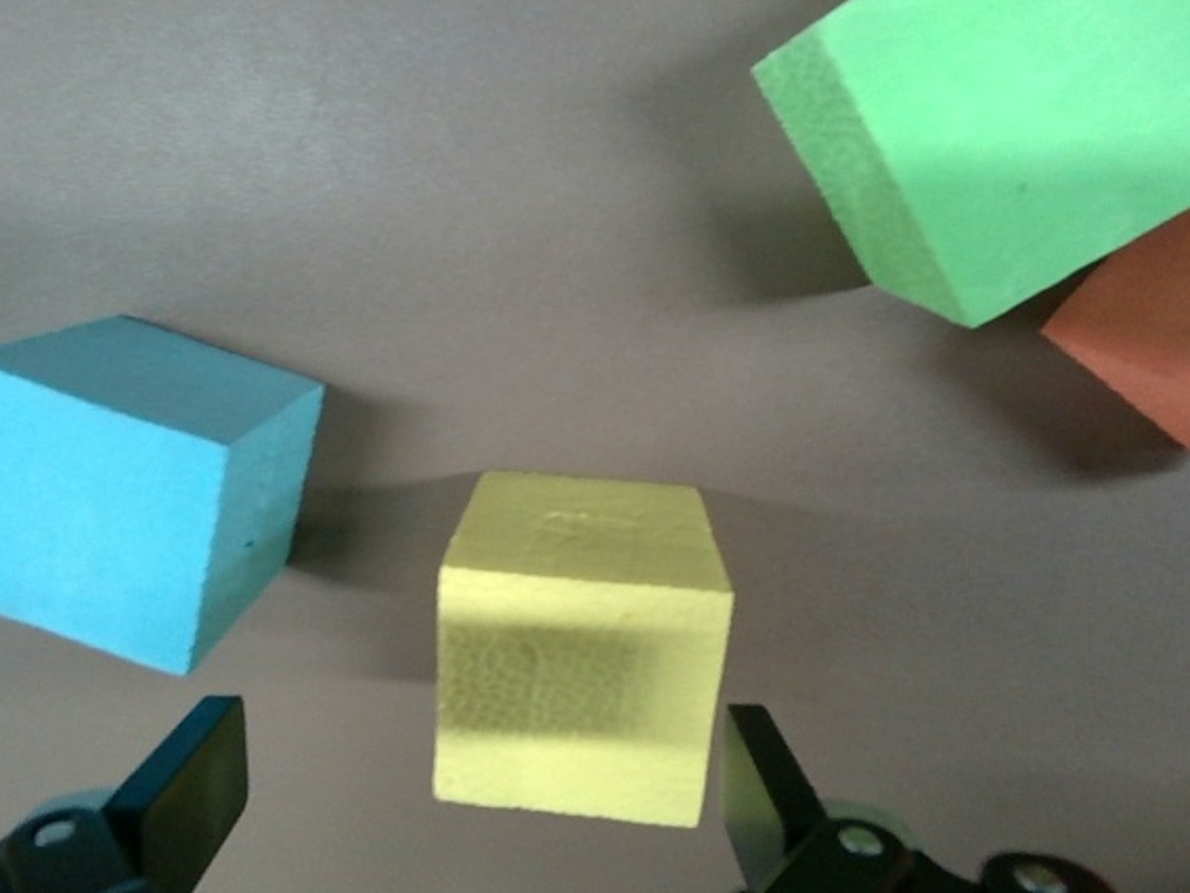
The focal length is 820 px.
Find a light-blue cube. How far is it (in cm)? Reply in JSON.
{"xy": [109, 481], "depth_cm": 17.1}
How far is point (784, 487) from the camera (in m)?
0.219
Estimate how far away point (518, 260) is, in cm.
20.6
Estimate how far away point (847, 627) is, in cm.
22.9
